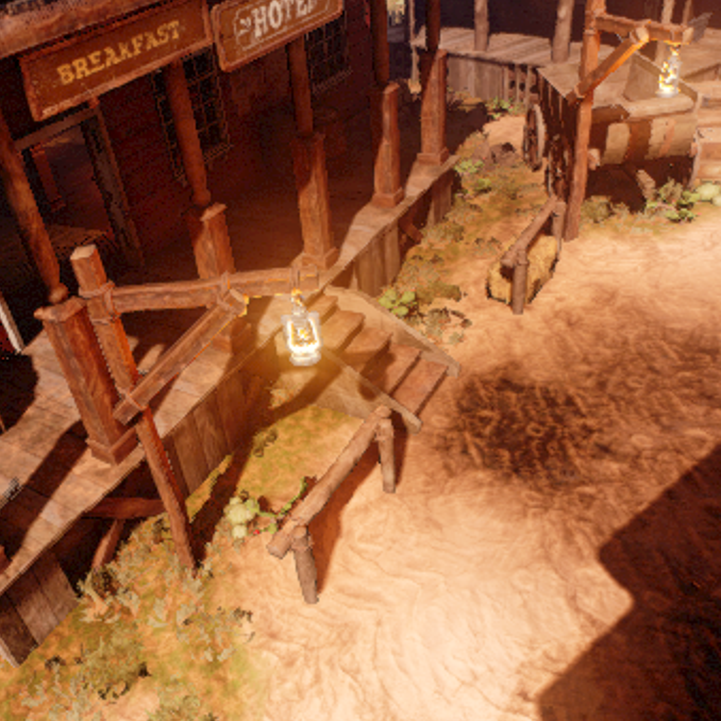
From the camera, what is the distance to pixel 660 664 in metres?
5.54

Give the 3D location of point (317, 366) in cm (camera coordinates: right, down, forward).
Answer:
(-54, 8, 791)

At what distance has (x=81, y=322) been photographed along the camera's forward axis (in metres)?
5.48

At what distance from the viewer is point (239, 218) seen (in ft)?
35.1

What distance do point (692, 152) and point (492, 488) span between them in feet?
21.8

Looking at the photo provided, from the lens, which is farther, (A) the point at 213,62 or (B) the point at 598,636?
(A) the point at 213,62

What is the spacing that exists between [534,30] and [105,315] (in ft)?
53.8

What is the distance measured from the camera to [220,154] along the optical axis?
35.3ft

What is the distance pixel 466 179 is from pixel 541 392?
6267mm

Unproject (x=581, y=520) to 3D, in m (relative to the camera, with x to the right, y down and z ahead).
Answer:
(1.96, 1.48, 6.71)

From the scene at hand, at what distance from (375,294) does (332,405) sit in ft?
8.50

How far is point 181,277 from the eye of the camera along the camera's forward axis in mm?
9211

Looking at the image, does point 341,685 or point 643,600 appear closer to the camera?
point 341,685

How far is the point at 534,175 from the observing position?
13325 millimetres

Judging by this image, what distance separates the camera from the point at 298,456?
24.9ft

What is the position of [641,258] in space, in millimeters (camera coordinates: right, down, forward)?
(3788, -1402, 10533)

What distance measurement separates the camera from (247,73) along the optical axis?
1101 cm

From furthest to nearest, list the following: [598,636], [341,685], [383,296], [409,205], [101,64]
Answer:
1. [409,205]
2. [383,296]
3. [598,636]
4. [341,685]
5. [101,64]

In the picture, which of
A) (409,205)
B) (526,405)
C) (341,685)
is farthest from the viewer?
(409,205)

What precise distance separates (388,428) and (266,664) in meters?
2.38

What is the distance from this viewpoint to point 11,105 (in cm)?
735

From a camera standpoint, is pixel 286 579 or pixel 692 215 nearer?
pixel 286 579

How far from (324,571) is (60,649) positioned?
8.24 feet
